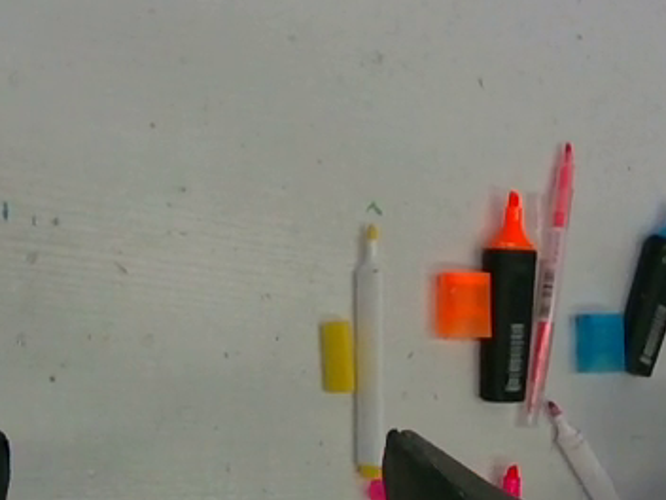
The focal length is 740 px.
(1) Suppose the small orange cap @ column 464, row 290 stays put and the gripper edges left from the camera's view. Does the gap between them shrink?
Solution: no
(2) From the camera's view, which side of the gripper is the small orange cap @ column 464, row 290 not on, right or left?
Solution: left
